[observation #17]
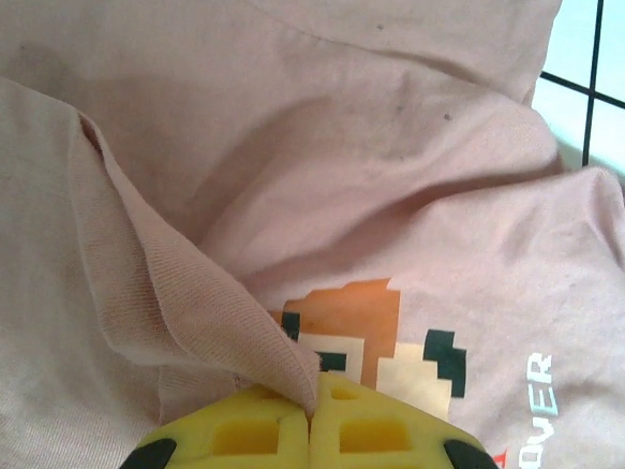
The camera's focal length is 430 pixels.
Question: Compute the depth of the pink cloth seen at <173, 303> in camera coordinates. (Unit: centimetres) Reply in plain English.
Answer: About 8.9 cm.

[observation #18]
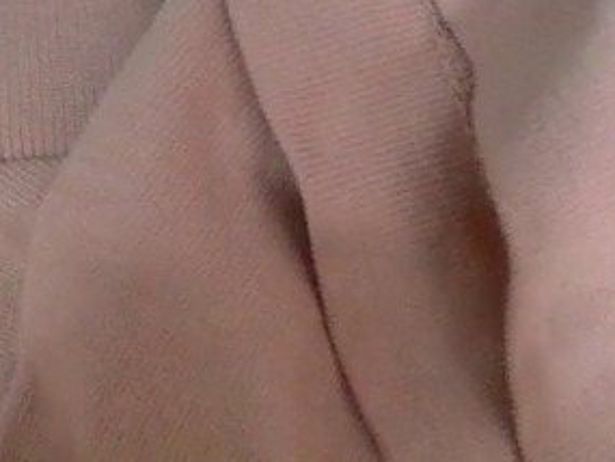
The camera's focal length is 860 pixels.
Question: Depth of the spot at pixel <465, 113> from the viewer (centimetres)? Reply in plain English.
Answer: Maybe 8.8 cm.

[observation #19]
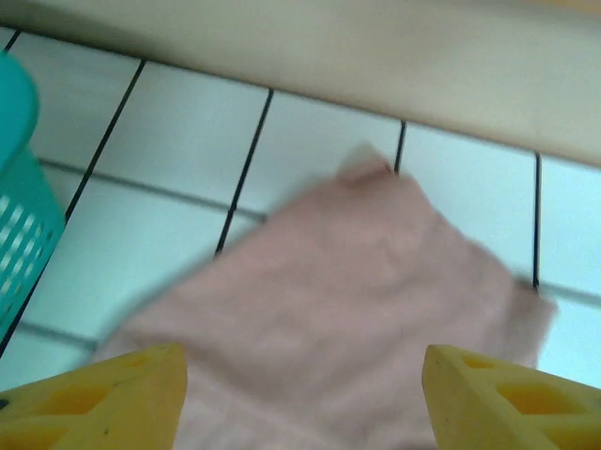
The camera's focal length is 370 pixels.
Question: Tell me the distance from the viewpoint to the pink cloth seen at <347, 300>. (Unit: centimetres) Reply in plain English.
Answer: The camera is 22.4 cm from the pink cloth seen at <347, 300>.

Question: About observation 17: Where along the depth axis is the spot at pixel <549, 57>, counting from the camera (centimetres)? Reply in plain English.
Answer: 21.6 cm, roughly.

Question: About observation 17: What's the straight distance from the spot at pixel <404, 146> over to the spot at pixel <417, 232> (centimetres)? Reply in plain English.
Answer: They're about 3.4 cm apart.

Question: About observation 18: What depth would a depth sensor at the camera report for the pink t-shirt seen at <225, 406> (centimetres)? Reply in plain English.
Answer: That's 8.6 cm.

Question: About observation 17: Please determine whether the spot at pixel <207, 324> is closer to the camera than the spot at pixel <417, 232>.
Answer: Yes

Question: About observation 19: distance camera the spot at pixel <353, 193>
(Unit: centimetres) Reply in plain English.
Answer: About 24.7 cm from the camera.

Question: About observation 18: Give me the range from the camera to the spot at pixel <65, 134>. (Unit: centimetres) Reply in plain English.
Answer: Roughly 9.3 cm from the viewpoint.

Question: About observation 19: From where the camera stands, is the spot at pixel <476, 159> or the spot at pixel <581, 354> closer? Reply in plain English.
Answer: It's the spot at pixel <581, 354>.

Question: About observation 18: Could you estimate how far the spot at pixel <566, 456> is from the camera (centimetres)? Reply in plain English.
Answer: Approximately 8.9 cm.

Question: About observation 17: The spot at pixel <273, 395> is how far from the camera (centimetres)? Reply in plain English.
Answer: Approximately 7.9 cm.

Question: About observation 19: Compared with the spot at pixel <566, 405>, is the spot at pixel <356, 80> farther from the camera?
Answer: Yes

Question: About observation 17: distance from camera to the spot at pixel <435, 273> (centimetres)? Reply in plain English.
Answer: I'd estimate 17.7 cm.

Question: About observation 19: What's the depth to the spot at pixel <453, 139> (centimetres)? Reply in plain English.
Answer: It's roughly 26.6 cm from the lens.

